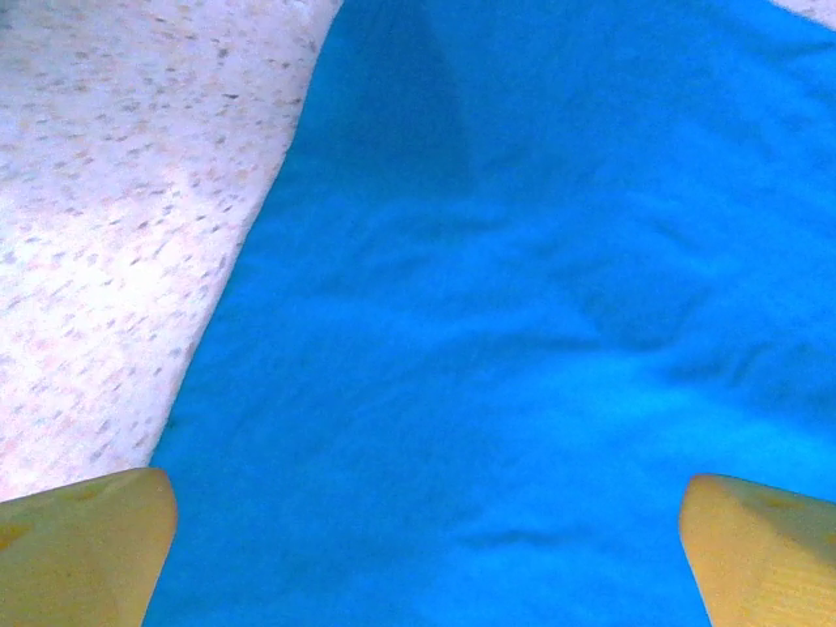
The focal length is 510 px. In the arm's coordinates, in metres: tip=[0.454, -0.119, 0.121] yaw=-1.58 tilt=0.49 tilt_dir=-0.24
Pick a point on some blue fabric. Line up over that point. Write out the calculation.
Blue fabric: pixel (529, 293)
Spot straight below the gripper: (393, 403)
Gap right in the picture ~ 0.053 m
Gap up in the picture ~ 0.042 m
Picture right, in the arm's axes = (cos(yaw), sin(yaw)) = (cos(-1.58), sin(-1.58)) = (-0.009, -1.000)
Picture up, in the arm's axes = (-sin(yaw), cos(yaw)) = (1.000, -0.009)
Move = gap right * picture right + gap up * picture up = 0.053 * (-0.009, -1.000) + 0.042 * (1.000, -0.009) = (0.042, -0.053) m
Target = tip + move = (0.454, -0.119) + (0.042, -0.053) = (0.496, -0.172) m
Distance to move = sqrt(0.042**2 + (-0.053)**2) = 0.068 m
Lined up before moving (within 0.02 m)? 0.068 >= 0.02, so no
